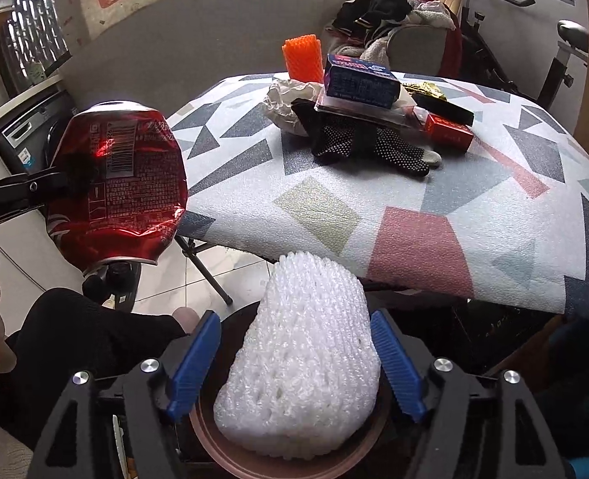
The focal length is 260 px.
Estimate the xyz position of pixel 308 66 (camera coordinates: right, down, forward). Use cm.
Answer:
(2.3, -30.3, 37.9)

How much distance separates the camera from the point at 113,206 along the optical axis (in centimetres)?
12.5

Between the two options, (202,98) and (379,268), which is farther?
(202,98)

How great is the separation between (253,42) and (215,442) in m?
1.482

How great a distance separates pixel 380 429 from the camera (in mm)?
213

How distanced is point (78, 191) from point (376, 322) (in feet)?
0.583

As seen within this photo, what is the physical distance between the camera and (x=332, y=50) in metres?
0.957

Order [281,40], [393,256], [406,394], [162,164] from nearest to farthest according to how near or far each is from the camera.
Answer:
1. [406,394]
2. [162,164]
3. [393,256]
4. [281,40]

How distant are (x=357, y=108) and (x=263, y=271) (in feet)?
2.079

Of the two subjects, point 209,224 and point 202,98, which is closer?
point 209,224

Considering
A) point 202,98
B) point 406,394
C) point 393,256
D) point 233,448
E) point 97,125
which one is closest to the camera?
point 406,394

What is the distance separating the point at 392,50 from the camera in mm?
683

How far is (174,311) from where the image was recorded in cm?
72.3

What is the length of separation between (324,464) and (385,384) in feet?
0.409

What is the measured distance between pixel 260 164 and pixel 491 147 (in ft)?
1.000

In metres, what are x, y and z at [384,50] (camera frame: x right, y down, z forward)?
(0.311, -0.664, 0.684)

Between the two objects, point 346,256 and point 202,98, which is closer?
point 346,256

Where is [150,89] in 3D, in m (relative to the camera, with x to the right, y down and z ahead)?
(-0.776, -0.818, 1.064)

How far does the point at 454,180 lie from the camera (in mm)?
222

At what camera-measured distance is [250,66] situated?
1.120m

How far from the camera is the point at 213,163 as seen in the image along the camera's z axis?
32.9 cm

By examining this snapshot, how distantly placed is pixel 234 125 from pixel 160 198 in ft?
1.026

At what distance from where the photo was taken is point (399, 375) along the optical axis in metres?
0.080
